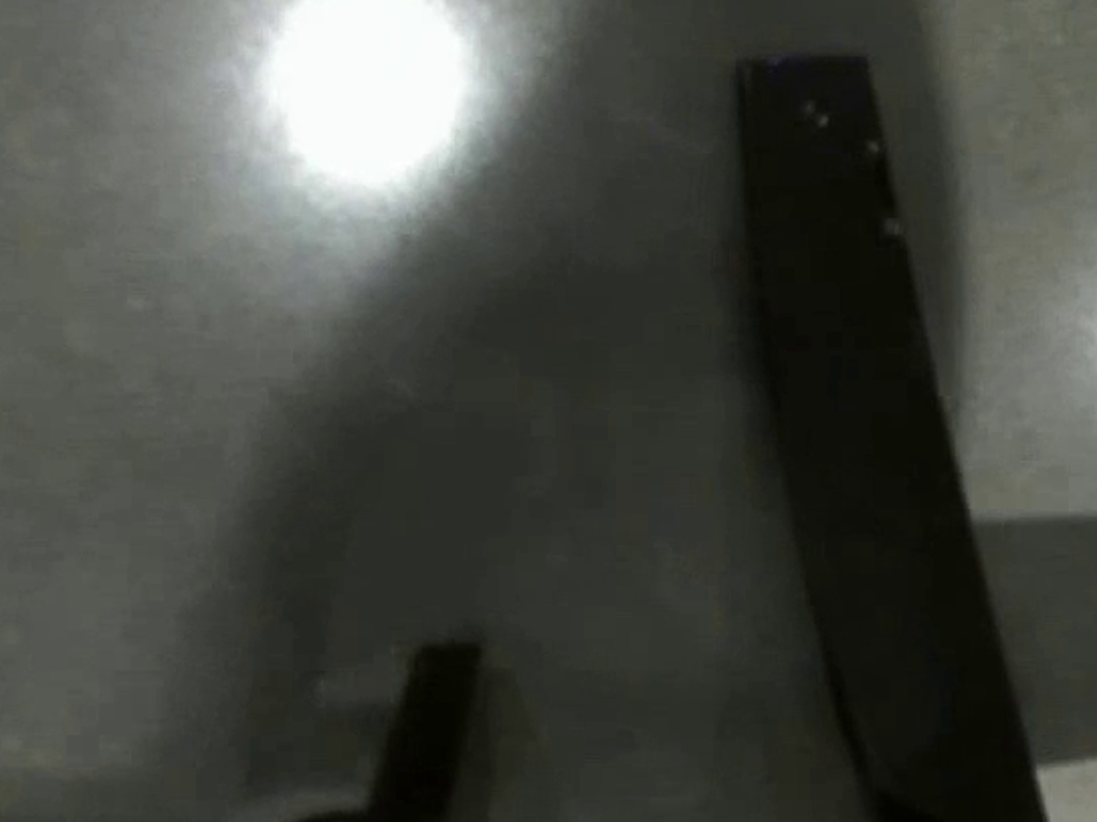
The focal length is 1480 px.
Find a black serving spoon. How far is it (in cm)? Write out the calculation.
Location: (889, 526)
Endpoints: (800, 570), (973, 529)
Size in the image = √((973 − 800)² + (570 − 529)²) = 178 px
True size ≈ 2.0 cm
Distance = focal length × true size / size in the image = 1480 × 2.0 / 178 = 16.6 cm
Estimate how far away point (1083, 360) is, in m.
0.181
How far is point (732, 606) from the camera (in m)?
0.170
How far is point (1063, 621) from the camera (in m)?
0.182
